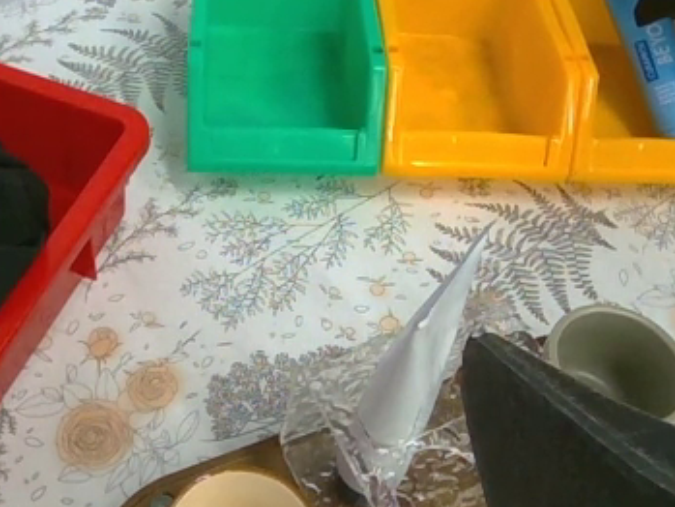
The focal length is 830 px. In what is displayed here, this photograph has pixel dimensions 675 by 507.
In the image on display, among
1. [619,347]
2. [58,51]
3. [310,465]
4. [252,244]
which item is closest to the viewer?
[310,465]

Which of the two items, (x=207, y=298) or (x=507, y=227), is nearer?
(x=207, y=298)

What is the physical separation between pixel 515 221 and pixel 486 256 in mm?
38

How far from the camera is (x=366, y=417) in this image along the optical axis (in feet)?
1.062

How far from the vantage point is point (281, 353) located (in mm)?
467

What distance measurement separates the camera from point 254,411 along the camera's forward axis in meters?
0.443

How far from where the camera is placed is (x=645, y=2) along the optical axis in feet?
1.880

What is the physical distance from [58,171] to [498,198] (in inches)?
11.17

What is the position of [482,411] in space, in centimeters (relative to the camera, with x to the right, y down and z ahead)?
(2.4, 2.6, 14.3)

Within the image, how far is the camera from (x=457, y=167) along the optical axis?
528mm

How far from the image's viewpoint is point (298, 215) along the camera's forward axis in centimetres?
53.0

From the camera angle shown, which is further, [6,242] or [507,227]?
[507,227]

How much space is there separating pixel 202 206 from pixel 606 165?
254 mm

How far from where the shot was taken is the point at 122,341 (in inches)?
17.90

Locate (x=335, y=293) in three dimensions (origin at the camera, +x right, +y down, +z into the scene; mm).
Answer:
(-3, 23, 498)

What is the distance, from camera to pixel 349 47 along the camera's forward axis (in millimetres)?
580

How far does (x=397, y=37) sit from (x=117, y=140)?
0.252 metres

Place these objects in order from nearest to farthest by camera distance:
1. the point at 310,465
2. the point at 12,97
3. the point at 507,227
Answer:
the point at 310,465 → the point at 12,97 → the point at 507,227

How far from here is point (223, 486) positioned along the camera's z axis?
33.3 centimetres

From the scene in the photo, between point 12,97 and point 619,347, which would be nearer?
point 619,347

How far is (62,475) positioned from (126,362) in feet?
0.231

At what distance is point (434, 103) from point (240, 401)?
0.275 meters

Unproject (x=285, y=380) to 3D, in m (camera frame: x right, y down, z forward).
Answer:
(-0.030, 0.069, 0.457)
